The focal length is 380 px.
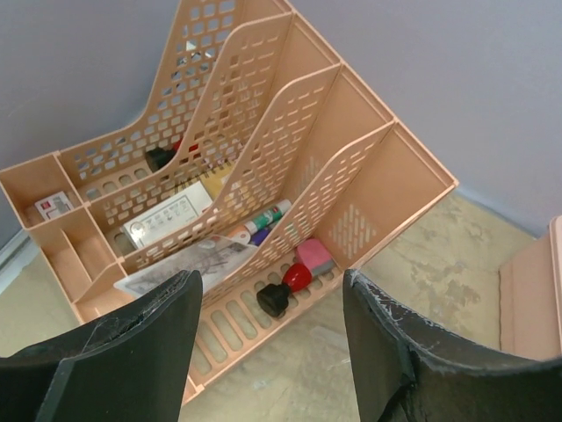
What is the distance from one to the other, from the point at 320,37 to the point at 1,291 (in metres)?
0.468

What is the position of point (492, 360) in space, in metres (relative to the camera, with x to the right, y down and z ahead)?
(0.035, 0.025, 0.061)

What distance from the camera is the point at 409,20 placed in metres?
0.528

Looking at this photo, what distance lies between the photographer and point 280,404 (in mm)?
461

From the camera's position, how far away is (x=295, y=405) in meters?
0.465

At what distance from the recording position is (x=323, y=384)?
48.3 centimetres

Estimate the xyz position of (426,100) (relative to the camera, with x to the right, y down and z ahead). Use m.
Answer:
(0.238, -0.180, 0.611)

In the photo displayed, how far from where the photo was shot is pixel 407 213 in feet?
1.284

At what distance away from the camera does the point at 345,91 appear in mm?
383

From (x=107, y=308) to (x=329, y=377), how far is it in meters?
0.291

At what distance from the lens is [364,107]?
0.374m

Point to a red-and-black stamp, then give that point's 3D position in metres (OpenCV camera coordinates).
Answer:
(286, 288), at (0.008, 0.104, 0.503)

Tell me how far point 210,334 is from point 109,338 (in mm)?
422

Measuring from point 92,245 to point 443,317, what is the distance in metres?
0.512

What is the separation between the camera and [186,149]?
0.474m

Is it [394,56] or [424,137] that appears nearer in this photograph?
[394,56]

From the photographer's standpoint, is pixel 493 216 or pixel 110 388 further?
pixel 493 216

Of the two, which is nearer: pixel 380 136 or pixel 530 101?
pixel 380 136
